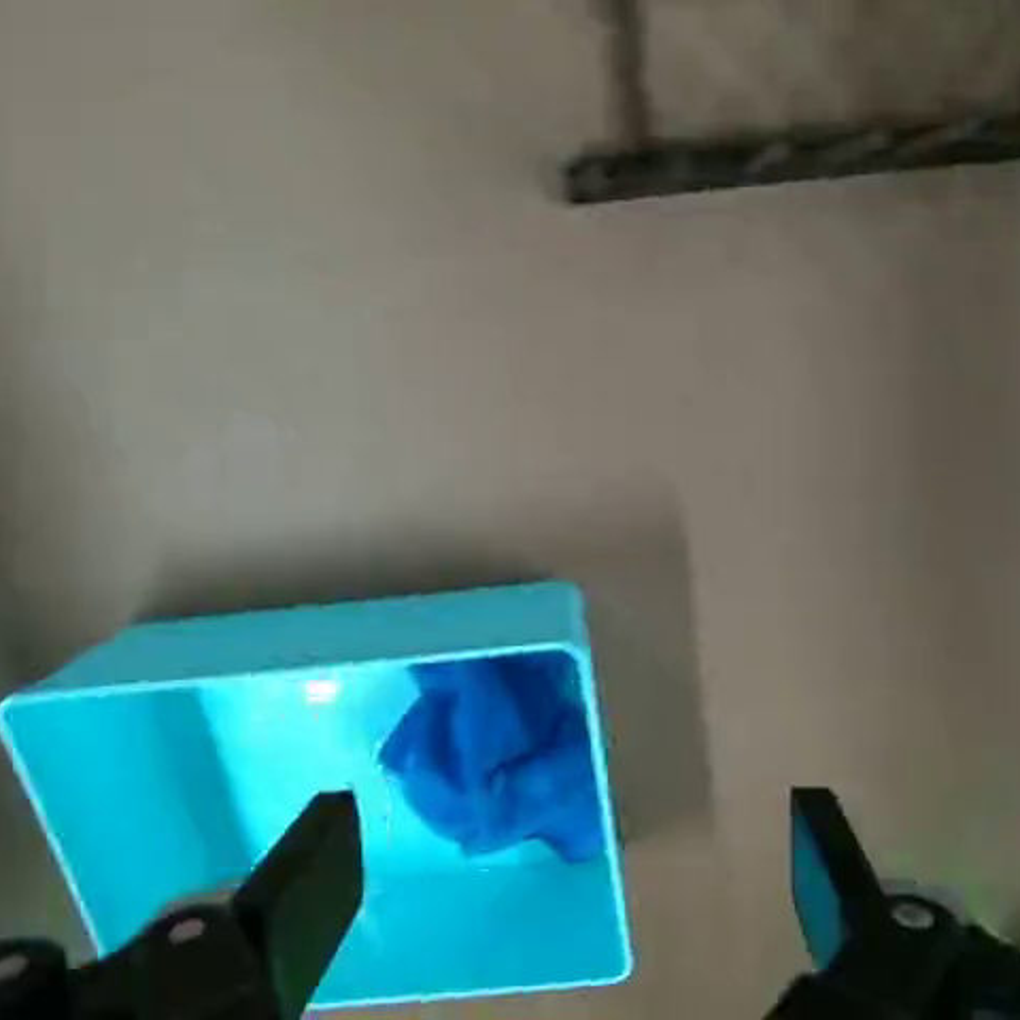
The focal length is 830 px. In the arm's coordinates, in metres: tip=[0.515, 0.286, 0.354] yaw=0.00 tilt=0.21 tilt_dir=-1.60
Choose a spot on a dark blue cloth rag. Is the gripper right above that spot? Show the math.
Dark blue cloth rag: pixel (489, 753)
Going straight down, the gripper lands at: (617, 415)
Gap right in the image ~ -0.078 m
Gap up in the image ~ -0.193 m
Image right, in the arm's axes = (cos(yaw), sin(yaw)) = (cos(0.00), sin(0.00)) = (1.000, 0.000)
Image up, in the arm's axes = (-sin(yaw), cos(yaw)) = (0.000, 1.000)
Move = gap right * image right + gap up * image up = -0.078 * (1.000, 0.000) + (-0.193) * (0.000, 1.000) = (-0.078, -0.193) m
Goal = tip + move = (0.515, 0.286) + (-0.078, -0.193) = (0.437, 0.093) m
Distance to move = sqrt((-0.078)**2 + (-0.193)**2) = 0.208 m
Lined up (within 0.02 m)? 0.208 >= 0.02, so no
